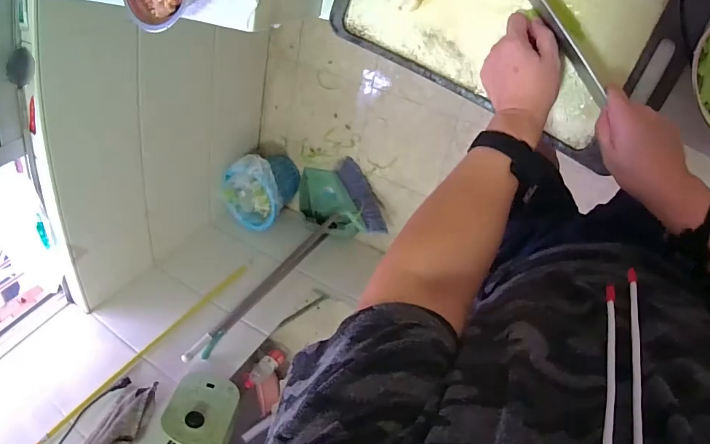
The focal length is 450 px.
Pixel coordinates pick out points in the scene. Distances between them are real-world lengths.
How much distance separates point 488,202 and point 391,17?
11.34 inches

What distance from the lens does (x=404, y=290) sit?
1.110 ft

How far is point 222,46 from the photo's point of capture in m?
1.25

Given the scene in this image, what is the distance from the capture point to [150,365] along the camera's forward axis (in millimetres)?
1049

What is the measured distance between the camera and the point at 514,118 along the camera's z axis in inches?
16.79

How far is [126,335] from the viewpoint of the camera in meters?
1.11

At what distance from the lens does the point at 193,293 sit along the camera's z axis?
1.35m

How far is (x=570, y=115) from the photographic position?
1.557ft

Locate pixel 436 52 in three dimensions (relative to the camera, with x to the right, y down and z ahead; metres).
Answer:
(0.099, -0.210, 0.520)

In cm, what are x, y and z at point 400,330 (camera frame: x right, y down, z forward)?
(3.0, 7.4, 29.8)

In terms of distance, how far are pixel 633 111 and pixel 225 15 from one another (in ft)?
1.49

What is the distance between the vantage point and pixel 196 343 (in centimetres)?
112.4

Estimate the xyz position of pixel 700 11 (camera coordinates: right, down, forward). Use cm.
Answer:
(37.1, -22.6, 33.5)

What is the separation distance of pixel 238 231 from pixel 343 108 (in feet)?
1.82

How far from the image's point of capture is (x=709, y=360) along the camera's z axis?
22.8 centimetres
